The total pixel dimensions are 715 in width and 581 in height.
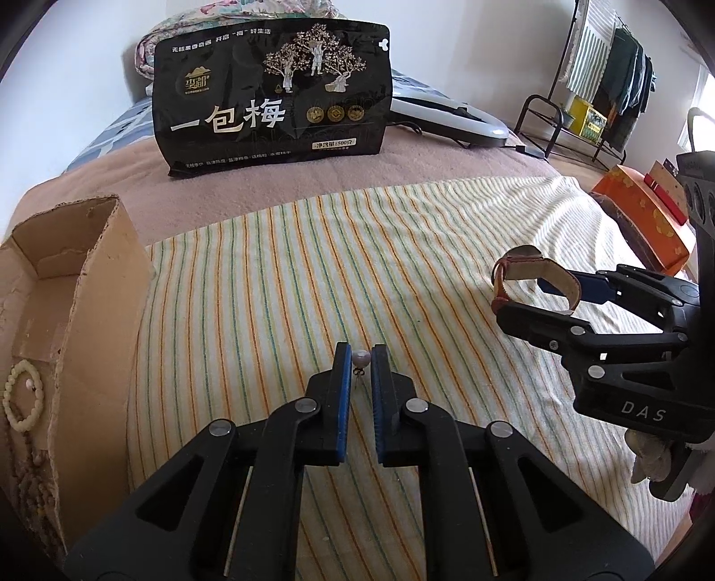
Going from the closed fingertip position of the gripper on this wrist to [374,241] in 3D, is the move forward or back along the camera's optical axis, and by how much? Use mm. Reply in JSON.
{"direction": "forward", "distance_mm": 54}

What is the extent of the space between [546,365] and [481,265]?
85 mm

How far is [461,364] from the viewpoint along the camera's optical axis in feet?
0.449

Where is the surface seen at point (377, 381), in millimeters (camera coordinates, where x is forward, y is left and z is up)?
(89, -6, -34)

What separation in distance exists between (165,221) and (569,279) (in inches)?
11.73

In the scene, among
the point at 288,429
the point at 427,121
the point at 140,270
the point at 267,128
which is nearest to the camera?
the point at 288,429

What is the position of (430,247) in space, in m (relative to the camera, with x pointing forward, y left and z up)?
(0.188, -0.050, 0.024)

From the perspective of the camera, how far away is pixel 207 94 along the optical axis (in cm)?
17.8

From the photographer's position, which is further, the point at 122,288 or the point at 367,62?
the point at 367,62

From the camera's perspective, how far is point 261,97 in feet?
0.655

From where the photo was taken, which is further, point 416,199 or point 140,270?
point 416,199

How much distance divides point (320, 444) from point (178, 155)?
10.73 inches

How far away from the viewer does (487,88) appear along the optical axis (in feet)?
4.505

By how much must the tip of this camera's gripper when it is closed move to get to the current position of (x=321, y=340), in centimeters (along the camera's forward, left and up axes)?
(0.7, 1.9, 0.5)

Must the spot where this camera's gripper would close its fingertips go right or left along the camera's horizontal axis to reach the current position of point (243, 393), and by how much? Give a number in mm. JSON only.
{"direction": "left", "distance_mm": 54}

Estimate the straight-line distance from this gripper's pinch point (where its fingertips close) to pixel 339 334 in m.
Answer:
0.016

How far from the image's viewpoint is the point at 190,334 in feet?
0.420

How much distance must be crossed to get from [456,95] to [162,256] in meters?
1.890

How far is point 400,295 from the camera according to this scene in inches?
6.31

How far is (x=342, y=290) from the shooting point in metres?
0.158

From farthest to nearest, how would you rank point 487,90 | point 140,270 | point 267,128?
point 487,90 > point 267,128 > point 140,270

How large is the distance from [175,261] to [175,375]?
0.269ft

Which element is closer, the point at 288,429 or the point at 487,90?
the point at 288,429

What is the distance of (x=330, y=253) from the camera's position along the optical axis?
174 mm

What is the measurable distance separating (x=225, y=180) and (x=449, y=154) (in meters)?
0.257

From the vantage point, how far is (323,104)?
220 mm

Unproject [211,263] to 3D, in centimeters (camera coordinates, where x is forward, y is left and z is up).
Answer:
(15.9, 9.5, 1.2)
